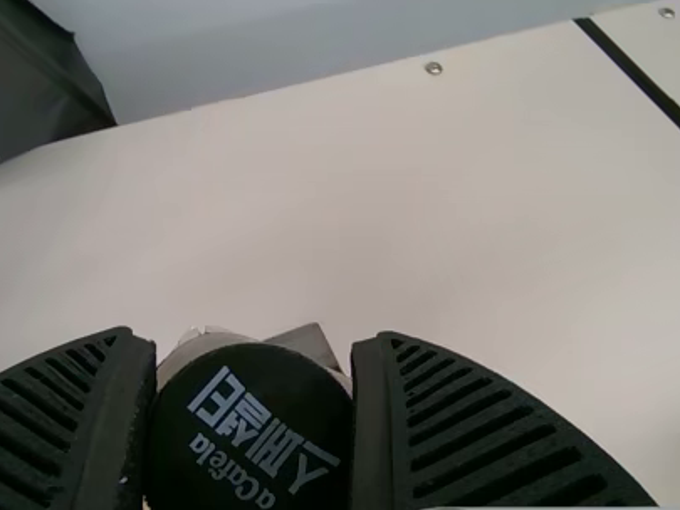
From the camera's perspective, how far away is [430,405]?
0.10 metres

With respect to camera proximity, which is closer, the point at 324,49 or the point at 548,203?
the point at 548,203

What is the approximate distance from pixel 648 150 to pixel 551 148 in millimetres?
81

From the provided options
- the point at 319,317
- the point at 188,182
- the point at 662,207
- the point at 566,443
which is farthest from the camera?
the point at 662,207

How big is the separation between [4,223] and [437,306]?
0.934 feet

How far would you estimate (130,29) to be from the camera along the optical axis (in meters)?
0.64

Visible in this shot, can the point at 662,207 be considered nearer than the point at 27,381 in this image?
No

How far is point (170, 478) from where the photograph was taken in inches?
4.17

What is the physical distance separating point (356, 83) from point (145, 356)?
45.0cm

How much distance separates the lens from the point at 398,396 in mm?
103

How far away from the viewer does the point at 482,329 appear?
41.9 cm

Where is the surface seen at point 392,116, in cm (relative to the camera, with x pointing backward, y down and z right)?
(-51.5, -10.6, 3.9)

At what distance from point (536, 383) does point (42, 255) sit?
31.7cm

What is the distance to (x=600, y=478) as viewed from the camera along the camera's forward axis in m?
0.08

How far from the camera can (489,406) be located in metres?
0.10

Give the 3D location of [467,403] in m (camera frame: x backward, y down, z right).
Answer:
(-0.099, 0.023, 0.019)

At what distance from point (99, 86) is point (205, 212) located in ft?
0.69

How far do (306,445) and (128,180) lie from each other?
374 mm

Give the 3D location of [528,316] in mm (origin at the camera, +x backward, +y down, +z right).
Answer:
(-429, 40, 121)

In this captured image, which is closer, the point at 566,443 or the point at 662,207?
the point at 566,443

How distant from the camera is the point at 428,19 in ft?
2.67

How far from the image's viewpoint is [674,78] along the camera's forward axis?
59.0 cm

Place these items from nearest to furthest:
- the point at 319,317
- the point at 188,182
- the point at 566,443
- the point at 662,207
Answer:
the point at 566,443 → the point at 319,317 → the point at 188,182 → the point at 662,207
